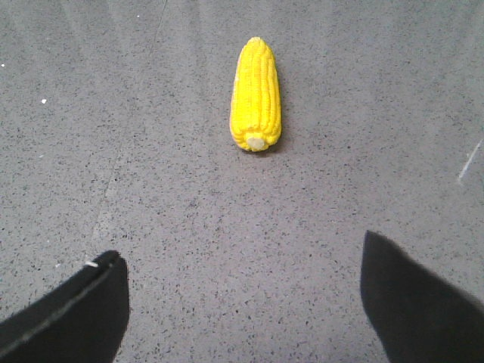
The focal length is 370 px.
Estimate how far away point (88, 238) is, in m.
0.320
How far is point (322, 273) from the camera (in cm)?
29.3
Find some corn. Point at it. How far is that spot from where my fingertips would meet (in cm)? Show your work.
Where the fingertips would meet: at (249, 274), depth ≈ 11.7 cm
Corn: at (255, 128), depth ≈ 34.8 cm
Ahead = object depth − fingertip depth = 34.8 − 11.7 = 23.1 cm
Right of the fingertips ≈ 1.2 cm
Down from the fingertips ≈ -7.4 cm
Total distance = √(ahead² + right² + down²) = √(23.1² + 1.2² + (-7.4)²) = 24.3 cm
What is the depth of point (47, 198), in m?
0.348
